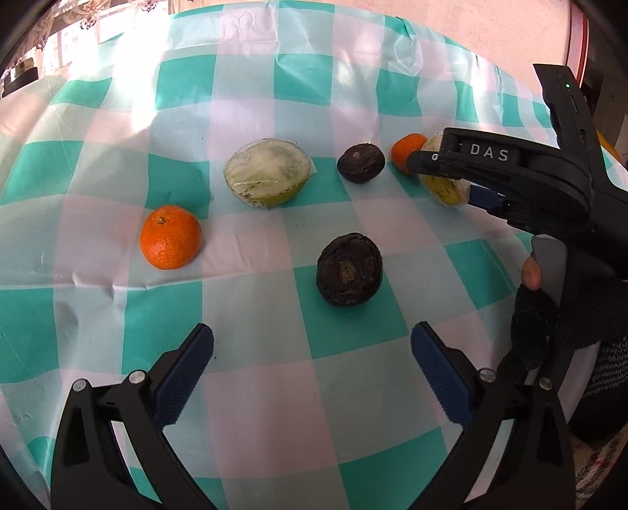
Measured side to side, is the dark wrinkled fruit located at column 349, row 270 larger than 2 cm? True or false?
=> True.
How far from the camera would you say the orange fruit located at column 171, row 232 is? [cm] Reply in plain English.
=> Roughly 12.2 cm from the viewpoint.
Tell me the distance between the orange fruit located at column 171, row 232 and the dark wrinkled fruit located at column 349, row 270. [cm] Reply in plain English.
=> Looks like 10.3 cm.
